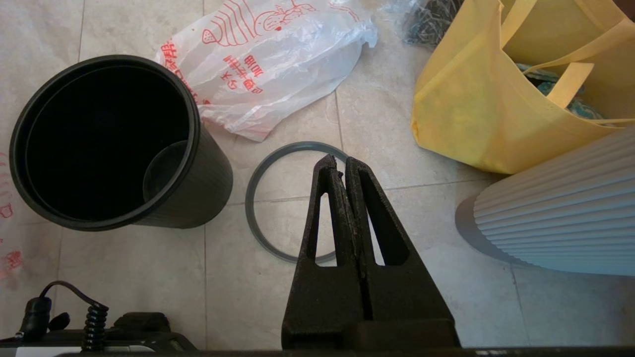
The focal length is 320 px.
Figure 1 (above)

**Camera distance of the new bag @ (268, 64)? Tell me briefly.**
The new bag @ (268, 64) sits about 639 mm away.

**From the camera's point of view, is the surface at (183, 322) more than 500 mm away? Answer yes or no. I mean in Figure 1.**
yes

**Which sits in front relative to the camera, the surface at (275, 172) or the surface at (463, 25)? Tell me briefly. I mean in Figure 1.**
The surface at (463, 25), I think.

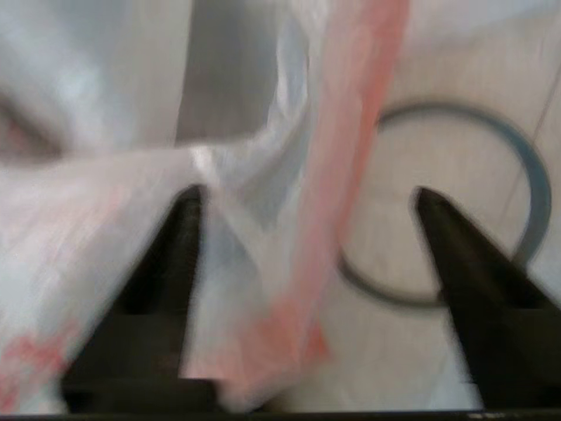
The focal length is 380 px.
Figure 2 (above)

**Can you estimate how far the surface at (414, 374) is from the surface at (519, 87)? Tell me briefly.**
Around 379 mm.

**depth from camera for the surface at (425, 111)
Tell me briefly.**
It's 405 mm away.

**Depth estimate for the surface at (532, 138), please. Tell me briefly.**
The depth is 392 mm.

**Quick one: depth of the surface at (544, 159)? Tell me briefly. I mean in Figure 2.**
The depth is 397 mm.

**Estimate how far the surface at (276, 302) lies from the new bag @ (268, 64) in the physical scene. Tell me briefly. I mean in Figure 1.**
471 mm or so.

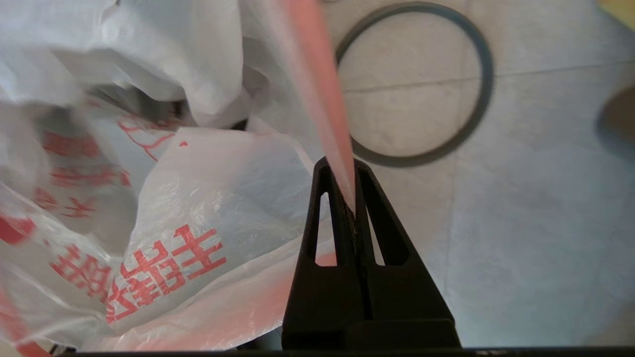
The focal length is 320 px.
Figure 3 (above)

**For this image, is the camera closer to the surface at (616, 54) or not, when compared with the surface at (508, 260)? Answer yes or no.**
yes

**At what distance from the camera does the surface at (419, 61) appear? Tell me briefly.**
About 481 mm from the camera.

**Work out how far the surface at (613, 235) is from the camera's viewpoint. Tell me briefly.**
592 mm from the camera.

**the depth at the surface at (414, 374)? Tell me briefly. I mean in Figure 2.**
It's 511 mm away.

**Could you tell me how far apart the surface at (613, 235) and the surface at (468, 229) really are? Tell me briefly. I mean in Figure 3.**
They're about 264 mm apart.

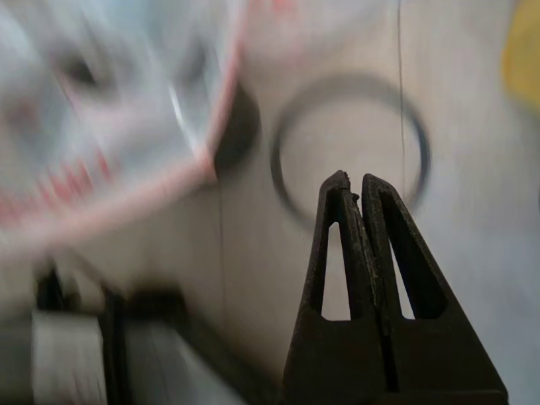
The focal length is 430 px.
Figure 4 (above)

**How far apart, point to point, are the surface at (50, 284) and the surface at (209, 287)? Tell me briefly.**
Straight line: 257 mm.

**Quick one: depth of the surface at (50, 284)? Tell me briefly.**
Roughly 541 mm.

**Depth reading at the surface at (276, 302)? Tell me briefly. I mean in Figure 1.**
Estimated at 623 mm.

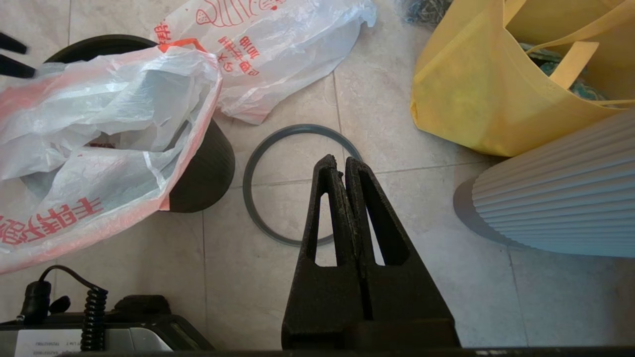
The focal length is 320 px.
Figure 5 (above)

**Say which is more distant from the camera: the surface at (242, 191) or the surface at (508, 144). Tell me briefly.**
Farther: the surface at (242, 191)

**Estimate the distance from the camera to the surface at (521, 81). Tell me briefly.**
The surface at (521, 81) sits about 376 mm away.

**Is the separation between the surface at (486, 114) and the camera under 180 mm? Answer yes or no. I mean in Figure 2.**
no

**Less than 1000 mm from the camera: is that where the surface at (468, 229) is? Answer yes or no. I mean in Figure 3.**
yes

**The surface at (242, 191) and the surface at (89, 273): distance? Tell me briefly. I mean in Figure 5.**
roughly 347 mm

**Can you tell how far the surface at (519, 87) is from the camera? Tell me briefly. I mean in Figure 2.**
Depth: 380 mm.

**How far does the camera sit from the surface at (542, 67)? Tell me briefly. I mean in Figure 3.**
I'd estimate 468 mm.

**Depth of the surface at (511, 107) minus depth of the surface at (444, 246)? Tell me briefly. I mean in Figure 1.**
Looks like -228 mm.

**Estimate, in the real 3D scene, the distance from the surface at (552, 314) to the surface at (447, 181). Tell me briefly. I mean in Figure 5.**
About 316 mm.

